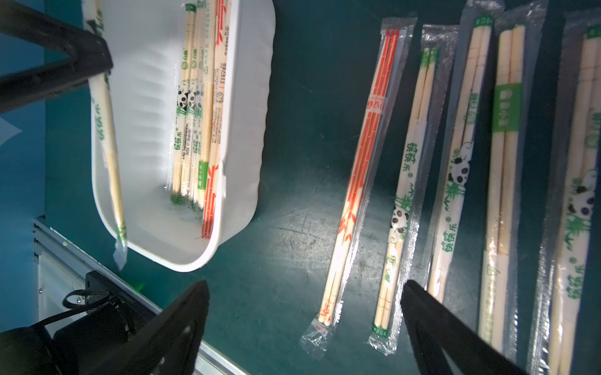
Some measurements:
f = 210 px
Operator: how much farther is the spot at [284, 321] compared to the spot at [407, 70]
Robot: 5.3 centimetres.
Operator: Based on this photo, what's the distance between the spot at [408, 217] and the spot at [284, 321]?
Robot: 14.8 centimetres.
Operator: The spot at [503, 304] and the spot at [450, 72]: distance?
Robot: 14.8 centimetres.
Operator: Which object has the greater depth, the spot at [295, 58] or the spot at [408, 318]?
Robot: The spot at [295, 58].
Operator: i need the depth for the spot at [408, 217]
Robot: 15.7 centimetres.
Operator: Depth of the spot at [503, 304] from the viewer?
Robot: 13.8 centimetres.
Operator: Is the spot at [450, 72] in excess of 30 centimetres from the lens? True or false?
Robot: False.
